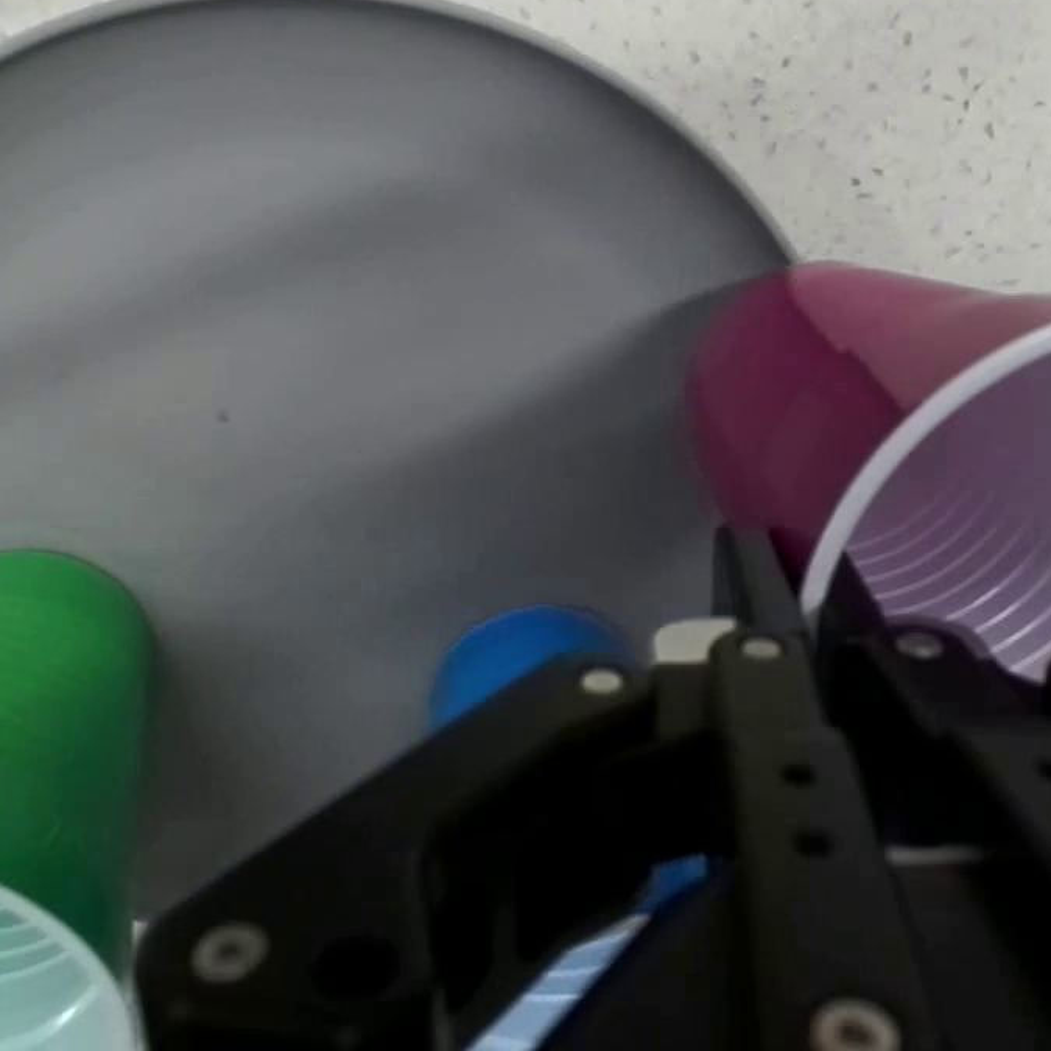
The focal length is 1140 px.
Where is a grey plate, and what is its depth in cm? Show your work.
Pixel: (224, 324)
Edge pixels: (53, 27), (424, 701)
Span in pixels = sqrt((424 - 53)**2 + (701 - 27)**2) = 769 px
Actual span ~ 18.4 cm
Distance = focal length * actual span / span in pixels = 1140 * 18.4 / 769 = 27.3 cm
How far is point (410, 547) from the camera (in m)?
0.293
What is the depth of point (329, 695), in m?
0.311
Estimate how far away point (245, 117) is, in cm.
24.0
